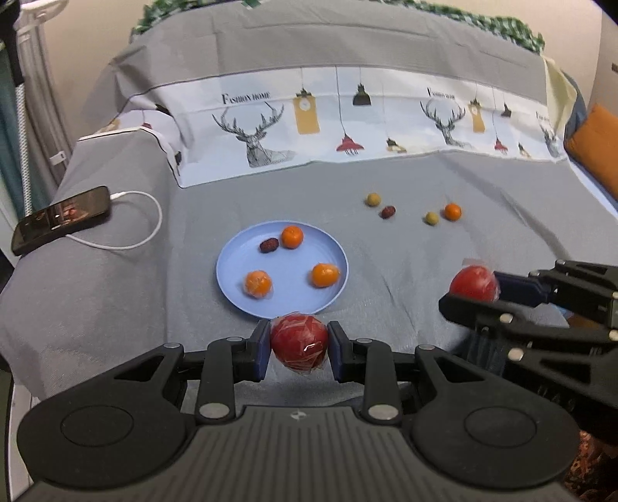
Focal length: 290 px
Estimate the camera's range to point (77, 202). I need it in centimeters. Number only.
=> 30.3
Compared with point (72, 396), is point (303, 62) farther from the camera? Reply YES or NO.
=> YES.
How far from the camera would you say point (205, 77) is? I need it in centimeters. Number only.
=> 60.2
Tell me if point (408, 25) is beyond 100 centimetres from the camera. Reply YES or NO.
=> NO.
